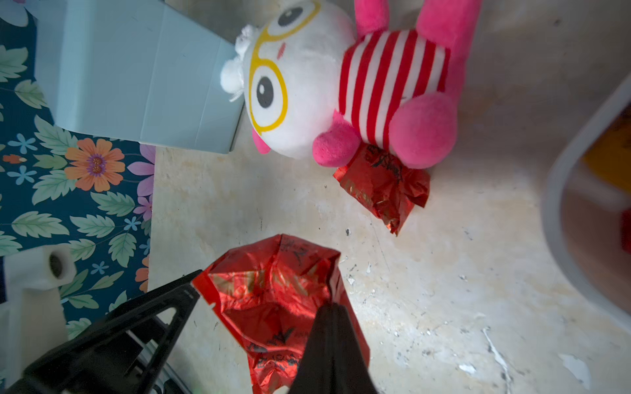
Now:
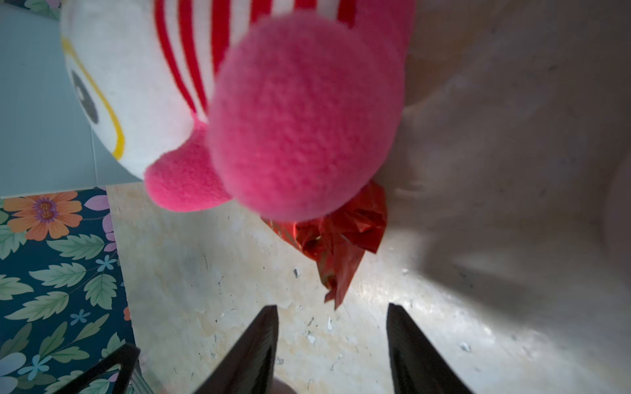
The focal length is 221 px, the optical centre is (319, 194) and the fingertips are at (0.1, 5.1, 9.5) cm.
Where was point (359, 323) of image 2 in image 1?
[392, 266]
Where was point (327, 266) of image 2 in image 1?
[390, 216]
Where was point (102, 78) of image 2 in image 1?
[295, 87]
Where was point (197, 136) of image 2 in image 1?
[341, 127]
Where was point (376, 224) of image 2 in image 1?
[425, 192]
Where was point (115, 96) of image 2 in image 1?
[296, 97]
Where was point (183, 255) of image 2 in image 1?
[236, 218]
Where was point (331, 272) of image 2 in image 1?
[393, 219]
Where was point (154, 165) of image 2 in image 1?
[321, 136]
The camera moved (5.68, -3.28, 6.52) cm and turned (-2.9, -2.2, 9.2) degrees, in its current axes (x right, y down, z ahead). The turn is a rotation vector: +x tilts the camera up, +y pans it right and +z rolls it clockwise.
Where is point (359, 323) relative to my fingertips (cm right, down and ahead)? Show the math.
Match in image 1: (392, 266)
Lens distortion: small
Corrected for the turn = (392, 266) rotated by (2.9, 2.2, -9.2) degrees = (410, 242)
Parallax in y = 242 - 323 = -81 px
Pixels from centre = 242 - 194 = 48 px
Depth = (focal length * move down - pixels from centre * move ahead) / parallax = (221 * (-3.28) - 48 * 6.52) / (-81) = (-724.88 - 312.96) / (-81) = -1037.84 / (-81) = 12.8 cm
Right of the camera ≈ 2.3 cm
Down from the camera ≈ 7.0 cm
From the fingertips = (right, down, depth) - fingertips = (2.3, 7.0, 12.8) - (0.1, 5.1, 9.5) = (2.2, 1.9, 3.3) cm
Would the fingertips close on that exact spot? no
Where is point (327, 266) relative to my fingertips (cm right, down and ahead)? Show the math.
Match in image 1: (390, 216)
Lens distortion: small
Corrected for the turn = (390, 216) rotated by (2.9, 2.2, -9.2) degrees = (401, 193)
Parallax in x = 401 - 327 = 74 px
Pixels from centre = 401 - 319 = 82 px
Depth = (focal length * move right - pixels from centre * move ahead) / parallax = (221 * 5.68 - 82 * 6.52) / 74 = (1255.28 - 534.64) / 74 = 720.64 / 74 = 9.7 cm
Right of the camera ≈ 0.4 cm
Down from the camera ≈ 3.0 cm
From the fingertips = (right, down, depth) - fingertips = (0.4, 3.0, 9.7) - (0.1, 5.1, 9.5) = (0.3, -2.1, 0.2) cm
Would the fingertips close on that exact spot? maybe
